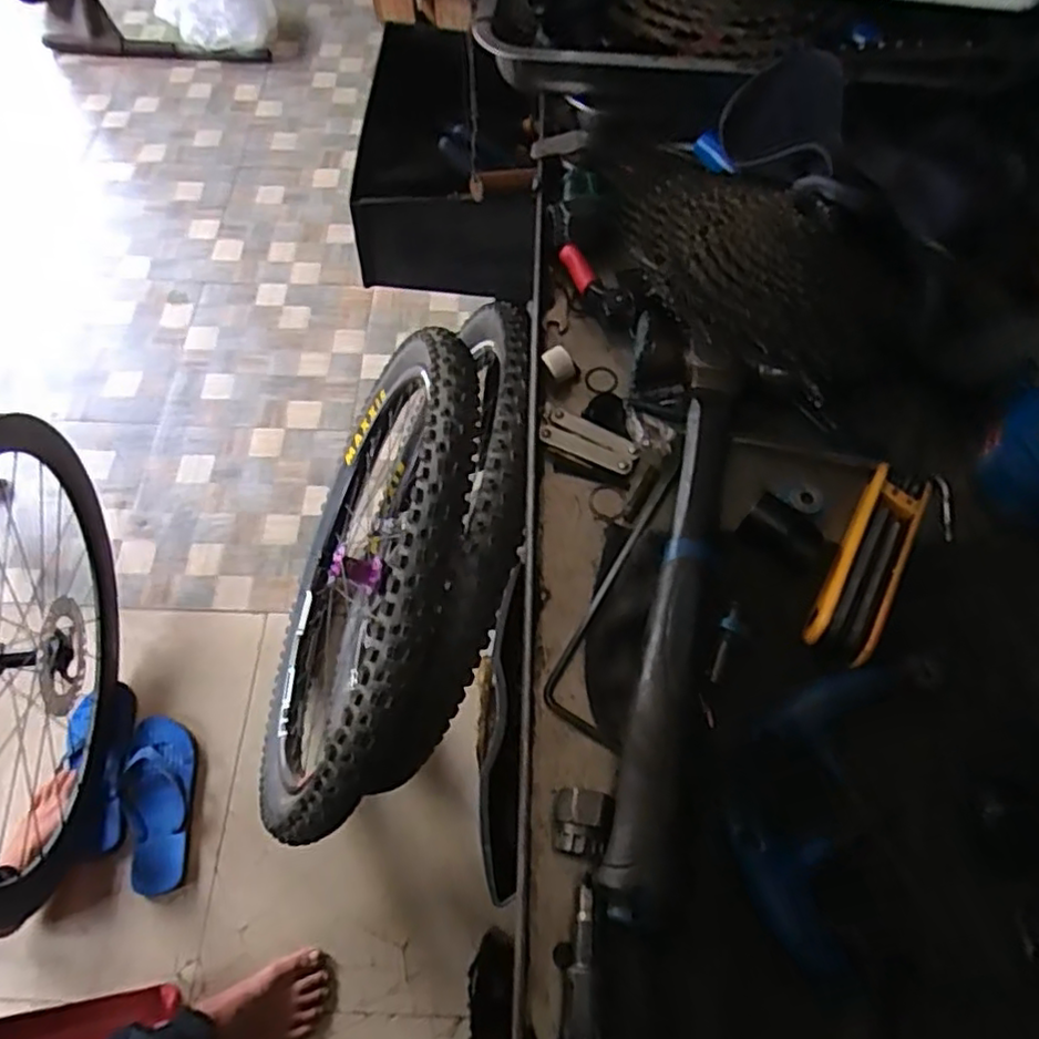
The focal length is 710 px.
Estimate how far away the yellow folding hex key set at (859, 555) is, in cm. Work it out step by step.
Edge pixels: (906, 478), (834, 652)
Physical size ≈ 10.9 cm
Size in the image = √((906 - 834)² + (652 - 478)²) = 188 px
Distance from the camera = focal length × physical size / size in the image = 710 × 10.9 / 188 = 41.2 cm
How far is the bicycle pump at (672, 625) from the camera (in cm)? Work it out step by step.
Edge pixels: (723, 398), (627, 924)
Physical size ≈ 29.0 cm
Size in the image = √((723 - 627)² + (924 - 398)²) = 535 px
Distance from the camera = focal length × physical size / size in the image = 710 × 29.0 / 535 = 38.5 cm
